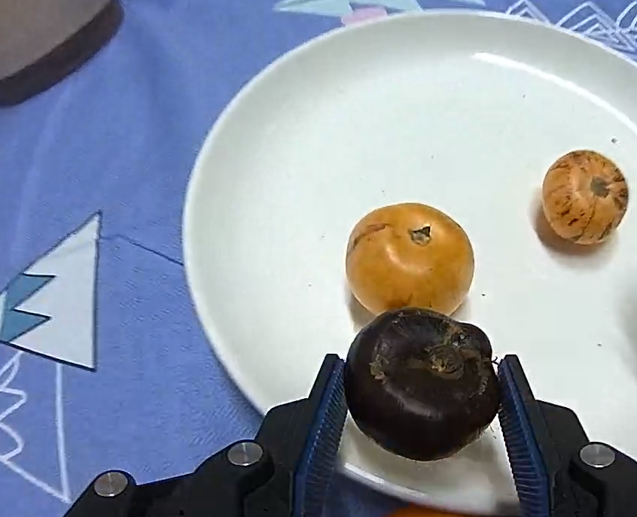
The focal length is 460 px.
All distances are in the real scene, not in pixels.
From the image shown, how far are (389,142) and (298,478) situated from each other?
0.18m

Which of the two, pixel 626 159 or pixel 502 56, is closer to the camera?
pixel 626 159

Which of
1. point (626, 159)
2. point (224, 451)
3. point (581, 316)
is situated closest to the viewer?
point (224, 451)

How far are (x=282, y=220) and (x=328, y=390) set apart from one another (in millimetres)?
110

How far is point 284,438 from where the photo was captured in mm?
89

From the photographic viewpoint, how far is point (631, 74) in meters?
0.20

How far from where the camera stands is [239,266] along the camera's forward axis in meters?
0.18

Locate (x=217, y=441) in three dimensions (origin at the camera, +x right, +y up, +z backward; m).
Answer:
(-0.042, -0.070, -0.167)

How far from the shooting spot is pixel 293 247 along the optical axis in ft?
0.64

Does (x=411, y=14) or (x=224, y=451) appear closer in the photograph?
(x=224, y=451)

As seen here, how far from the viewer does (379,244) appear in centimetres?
14.8

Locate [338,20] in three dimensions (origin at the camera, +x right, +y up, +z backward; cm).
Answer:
(0.8, 17.2, -30.6)

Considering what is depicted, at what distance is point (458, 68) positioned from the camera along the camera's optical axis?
0.24m

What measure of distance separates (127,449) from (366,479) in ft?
0.36

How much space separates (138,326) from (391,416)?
14.0 cm

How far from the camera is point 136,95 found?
0.29 m

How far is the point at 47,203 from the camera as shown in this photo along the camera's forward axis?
0.25 m
